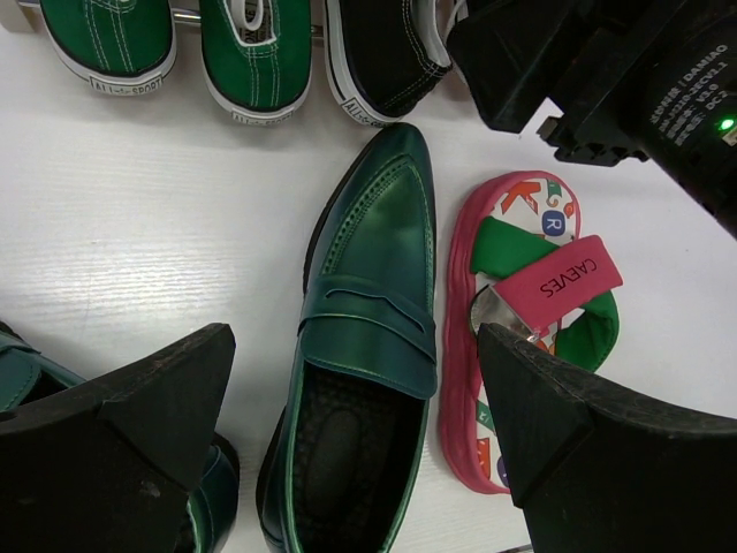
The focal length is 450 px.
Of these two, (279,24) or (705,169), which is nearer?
(705,169)

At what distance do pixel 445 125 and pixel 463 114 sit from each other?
2.2 centimetres

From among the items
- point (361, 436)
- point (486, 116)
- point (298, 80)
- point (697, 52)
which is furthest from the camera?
point (361, 436)

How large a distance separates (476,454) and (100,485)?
0.283m

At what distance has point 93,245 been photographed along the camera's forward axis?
0.959 feet

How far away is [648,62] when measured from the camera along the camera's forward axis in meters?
0.157

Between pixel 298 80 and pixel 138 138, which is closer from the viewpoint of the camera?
pixel 298 80

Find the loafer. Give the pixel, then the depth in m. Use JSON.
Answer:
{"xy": [370, 287], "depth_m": 0.272}

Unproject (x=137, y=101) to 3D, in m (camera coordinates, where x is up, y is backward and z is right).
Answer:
(0.125, -0.309, -0.162)

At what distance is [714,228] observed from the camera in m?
0.468

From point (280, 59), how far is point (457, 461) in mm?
288

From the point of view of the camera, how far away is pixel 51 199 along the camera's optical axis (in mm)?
288

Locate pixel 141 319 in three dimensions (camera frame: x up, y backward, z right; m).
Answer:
(-0.024, -0.296, -0.153)

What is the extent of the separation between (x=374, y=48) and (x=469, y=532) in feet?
1.162

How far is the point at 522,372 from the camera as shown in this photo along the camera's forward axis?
0.358ft

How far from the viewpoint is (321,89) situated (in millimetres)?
351

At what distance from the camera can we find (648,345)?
1.387 ft

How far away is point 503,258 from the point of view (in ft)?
1.068
